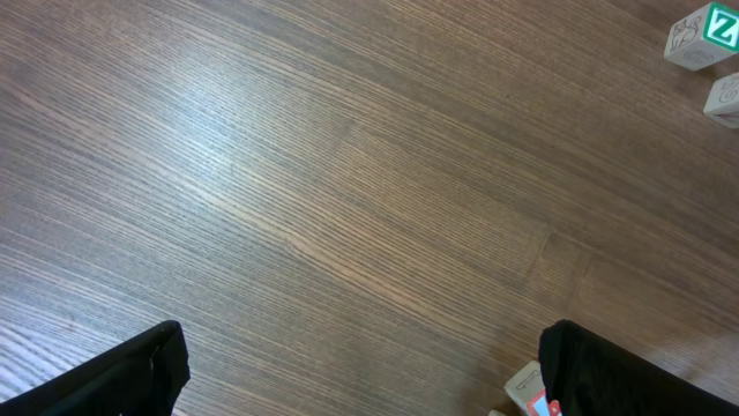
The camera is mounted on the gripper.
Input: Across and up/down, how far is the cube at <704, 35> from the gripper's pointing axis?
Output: 23.6 centimetres to the right and 6.7 centimetres up.
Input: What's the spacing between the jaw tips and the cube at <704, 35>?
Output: Around 32.9 centimetres.
